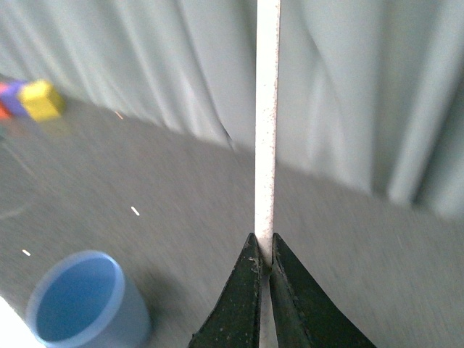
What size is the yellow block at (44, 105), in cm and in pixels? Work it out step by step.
Real size ≈ 11.0 cm
Endpoints: (29, 83), (54, 118)
Apparent size = √((54 − 29)² + (118 − 83)²) = 43 px
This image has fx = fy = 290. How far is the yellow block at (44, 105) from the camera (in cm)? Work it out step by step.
Depth = focal length × real size ÷ apparent size = 290 × 11.0 ÷ 43 = 74.2 cm
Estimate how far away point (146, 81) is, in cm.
55.9
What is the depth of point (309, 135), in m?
0.406
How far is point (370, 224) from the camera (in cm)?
41.5
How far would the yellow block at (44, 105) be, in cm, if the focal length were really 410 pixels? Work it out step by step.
Depth = focal length × real size ÷ apparent size = 410 × 11.0 ÷ 43 = 104.9 cm
